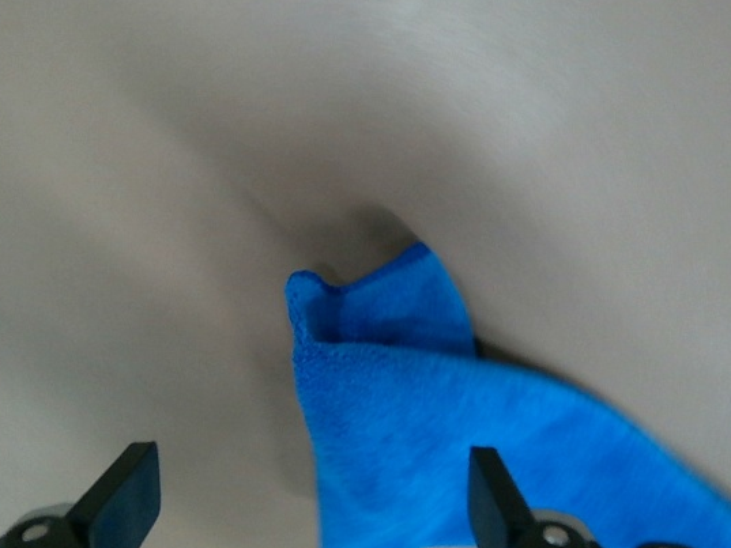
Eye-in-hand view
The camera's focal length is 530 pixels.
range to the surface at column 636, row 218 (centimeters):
23.5
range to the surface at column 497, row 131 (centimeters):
22.8
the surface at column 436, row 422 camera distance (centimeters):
22.9
